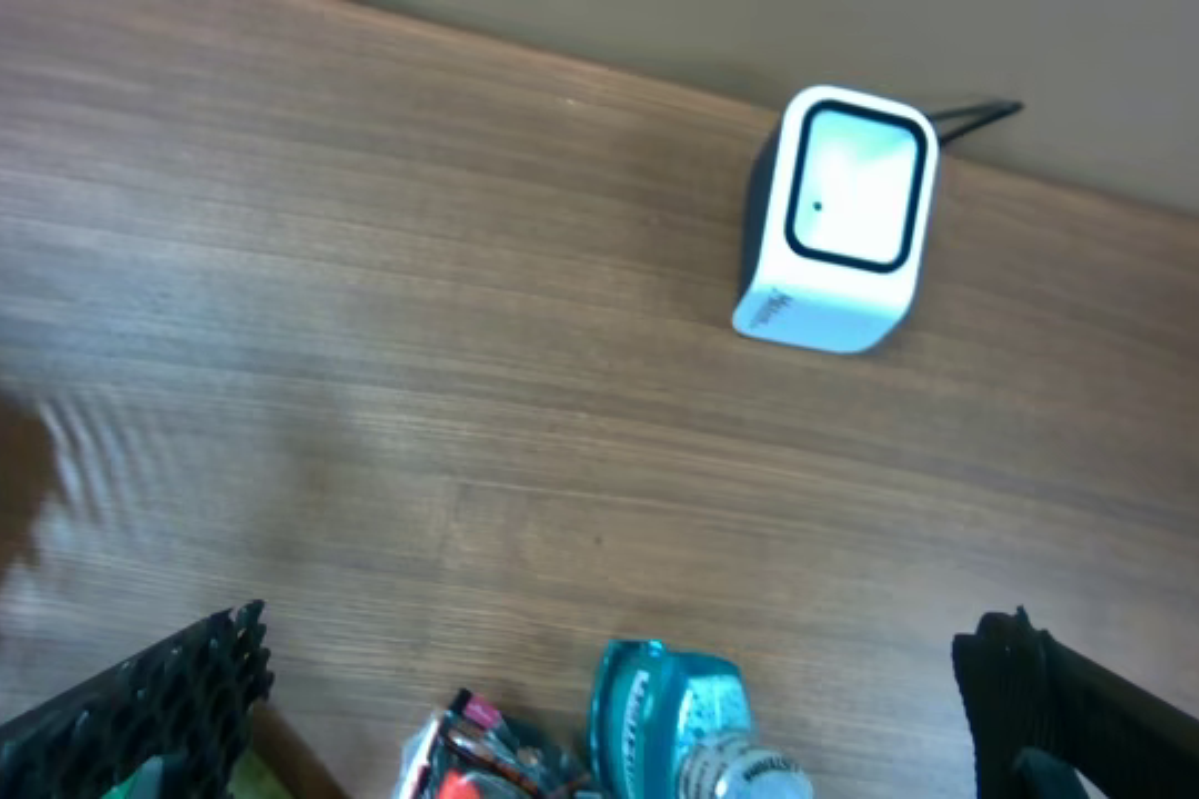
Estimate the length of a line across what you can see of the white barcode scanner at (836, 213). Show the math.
True span ≈ 13.8 cm
Edges: (813, 346), (857, 93)
Apparent span = √((857 - 813)² + (346 - 93)²) = 257 px
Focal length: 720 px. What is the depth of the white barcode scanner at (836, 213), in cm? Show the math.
Depth = focal length × true span / apparent span = 720 × 13.8 / 257 = 38.7 cm
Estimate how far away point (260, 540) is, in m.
0.350
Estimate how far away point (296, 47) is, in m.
0.428
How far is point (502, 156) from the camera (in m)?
0.433
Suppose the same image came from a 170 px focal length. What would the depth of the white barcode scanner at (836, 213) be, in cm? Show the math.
Depth = focal length × true span / apparent span = 170 × 13.8 / 257 = 9.1 cm
